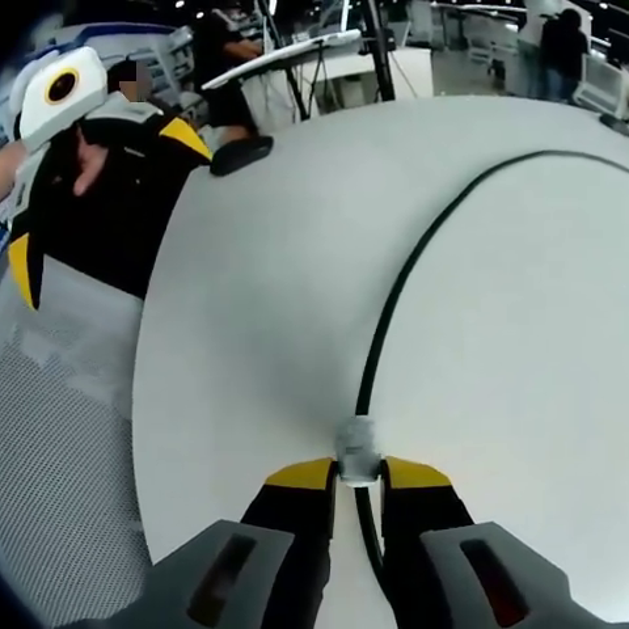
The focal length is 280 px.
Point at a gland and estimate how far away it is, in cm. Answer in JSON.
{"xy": [358, 447], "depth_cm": 10.8}
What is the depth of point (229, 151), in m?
0.31
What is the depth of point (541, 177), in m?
0.21
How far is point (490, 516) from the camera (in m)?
0.10
